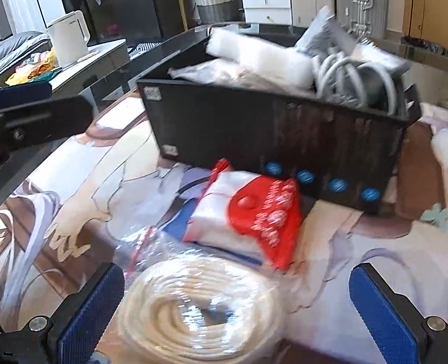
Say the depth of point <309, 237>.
about 0.159 meters
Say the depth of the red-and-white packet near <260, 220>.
about 0.144 meters
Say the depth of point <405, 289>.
about 0.122 meters
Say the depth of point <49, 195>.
about 0.223 meters
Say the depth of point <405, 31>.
about 1.637 meters
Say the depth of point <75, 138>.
about 0.289 meters
